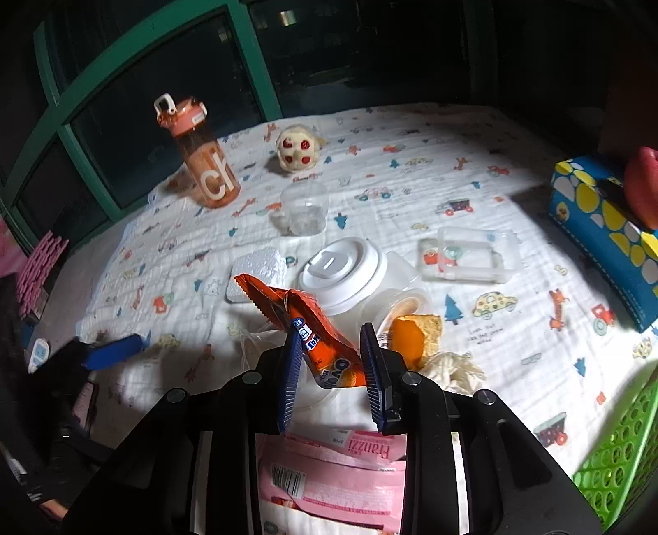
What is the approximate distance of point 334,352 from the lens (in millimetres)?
133

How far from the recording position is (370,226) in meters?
0.311

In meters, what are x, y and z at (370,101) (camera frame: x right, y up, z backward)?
(0.103, 0.434, -0.563)

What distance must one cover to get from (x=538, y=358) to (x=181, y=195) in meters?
0.714

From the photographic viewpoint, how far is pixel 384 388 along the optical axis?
7.5cm

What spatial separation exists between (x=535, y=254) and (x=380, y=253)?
190 millimetres

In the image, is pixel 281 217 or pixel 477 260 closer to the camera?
pixel 477 260

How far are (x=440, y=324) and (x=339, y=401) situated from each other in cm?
10.1

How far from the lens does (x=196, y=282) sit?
31.5cm

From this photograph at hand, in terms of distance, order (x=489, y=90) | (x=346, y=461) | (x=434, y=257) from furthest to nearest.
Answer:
(x=489, y=90) > (x=434, y=257) > (x=346, y=461)

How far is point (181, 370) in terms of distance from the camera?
0.229 m

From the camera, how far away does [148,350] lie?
256 mm

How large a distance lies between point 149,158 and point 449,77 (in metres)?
0.896

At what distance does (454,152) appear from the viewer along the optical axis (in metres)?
0.396

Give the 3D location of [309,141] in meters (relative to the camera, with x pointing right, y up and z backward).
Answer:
(-0.038, 0.220, -0.411)

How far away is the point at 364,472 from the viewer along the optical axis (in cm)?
12.3

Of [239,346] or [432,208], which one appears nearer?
[239,346]

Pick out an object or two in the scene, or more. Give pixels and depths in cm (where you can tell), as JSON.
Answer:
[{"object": "orange peel", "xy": [411, 337], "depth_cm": 17.5}, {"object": "orange water bottle", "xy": [202, 161]}, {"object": "blue box", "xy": [605, 222]}, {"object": "pink wrapper", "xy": [337, 477], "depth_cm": 12.5}, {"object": "white cup lid", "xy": [341, 271], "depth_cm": 22.4}, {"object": "spotted ball", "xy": [298, 150], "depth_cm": 40.4}]
